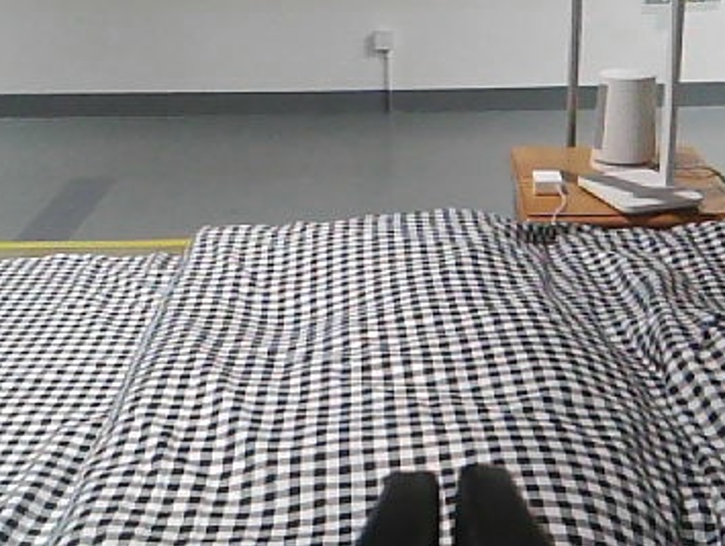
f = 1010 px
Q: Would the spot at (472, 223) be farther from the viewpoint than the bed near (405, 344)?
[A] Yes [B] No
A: A
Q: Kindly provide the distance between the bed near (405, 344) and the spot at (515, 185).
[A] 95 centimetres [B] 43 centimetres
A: A
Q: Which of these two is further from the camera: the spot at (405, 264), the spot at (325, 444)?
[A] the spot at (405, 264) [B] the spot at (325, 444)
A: A
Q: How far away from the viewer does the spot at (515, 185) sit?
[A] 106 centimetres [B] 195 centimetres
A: B
